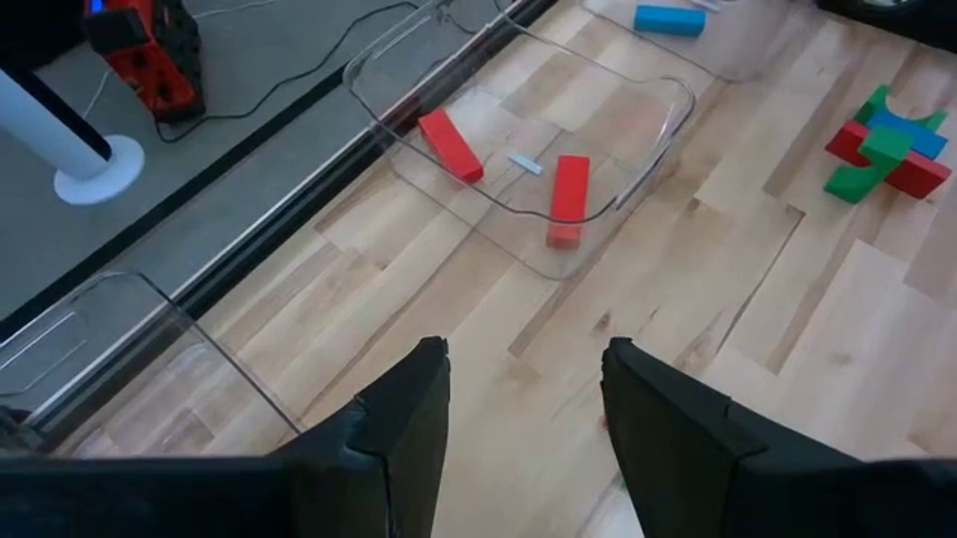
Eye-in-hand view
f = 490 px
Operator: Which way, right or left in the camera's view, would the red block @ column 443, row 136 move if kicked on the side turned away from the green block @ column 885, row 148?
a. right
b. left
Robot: a
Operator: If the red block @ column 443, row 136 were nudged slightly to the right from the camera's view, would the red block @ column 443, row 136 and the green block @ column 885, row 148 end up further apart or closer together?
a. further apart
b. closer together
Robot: b
